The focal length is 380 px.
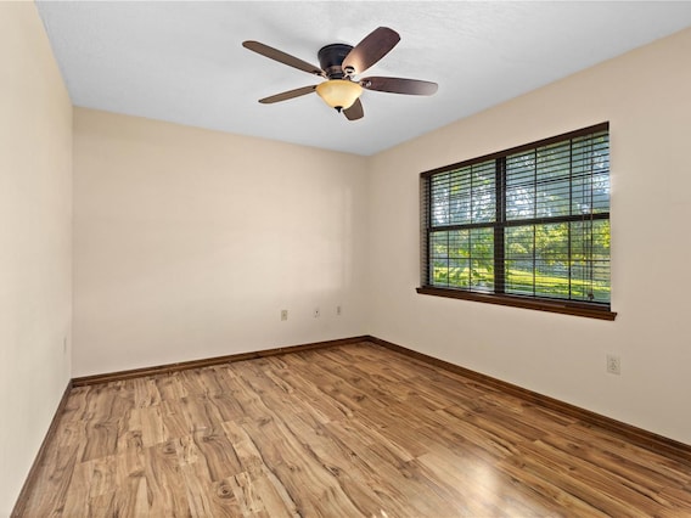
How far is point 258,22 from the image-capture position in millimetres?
2107

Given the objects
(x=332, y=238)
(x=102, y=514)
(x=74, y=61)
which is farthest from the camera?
(x=332, y=238)

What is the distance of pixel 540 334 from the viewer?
287 cm

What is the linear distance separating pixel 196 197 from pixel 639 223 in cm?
373

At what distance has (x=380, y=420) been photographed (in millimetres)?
2596

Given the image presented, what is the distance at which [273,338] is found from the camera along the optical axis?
4291 millimetres

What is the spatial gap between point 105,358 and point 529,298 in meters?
3.75

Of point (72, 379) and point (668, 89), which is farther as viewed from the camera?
point (72, 379)

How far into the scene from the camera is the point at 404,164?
4350 mm

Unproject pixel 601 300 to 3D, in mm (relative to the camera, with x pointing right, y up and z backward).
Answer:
(1794, -293, -2560)

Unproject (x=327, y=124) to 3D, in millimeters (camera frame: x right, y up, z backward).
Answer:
(-168, 1336, -3746)

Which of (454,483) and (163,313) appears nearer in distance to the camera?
(454,483)

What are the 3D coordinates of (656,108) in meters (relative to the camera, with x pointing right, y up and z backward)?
(1.90, 0.92, -2.22)

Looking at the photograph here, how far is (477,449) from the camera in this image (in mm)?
2181

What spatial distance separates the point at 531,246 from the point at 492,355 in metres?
1.01

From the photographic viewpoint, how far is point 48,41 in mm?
2328

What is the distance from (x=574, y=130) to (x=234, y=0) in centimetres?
237

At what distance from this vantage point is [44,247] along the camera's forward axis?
2.29 metres

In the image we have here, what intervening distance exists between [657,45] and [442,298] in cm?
252

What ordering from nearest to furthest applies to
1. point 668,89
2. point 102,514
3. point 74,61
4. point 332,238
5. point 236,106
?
point 102,514
point 668,89
point 74,61
point 236,106
point 332,238

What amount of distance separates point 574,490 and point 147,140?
4181mm

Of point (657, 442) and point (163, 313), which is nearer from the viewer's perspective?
point (657, 442)

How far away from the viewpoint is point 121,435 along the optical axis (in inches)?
97.0
